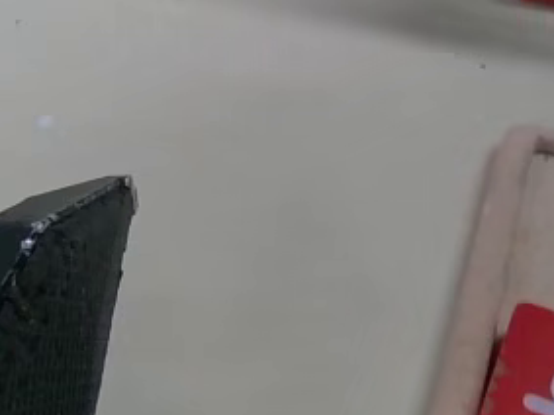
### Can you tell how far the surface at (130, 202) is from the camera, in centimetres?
around 10.3 cm

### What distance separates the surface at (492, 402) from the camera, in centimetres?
around 15.4 cm

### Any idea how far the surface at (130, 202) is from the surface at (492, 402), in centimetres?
around 9.0 cm

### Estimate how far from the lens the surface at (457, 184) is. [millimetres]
around 206 mm

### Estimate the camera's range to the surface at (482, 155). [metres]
around 0.214 m

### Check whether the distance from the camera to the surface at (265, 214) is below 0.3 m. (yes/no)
yes

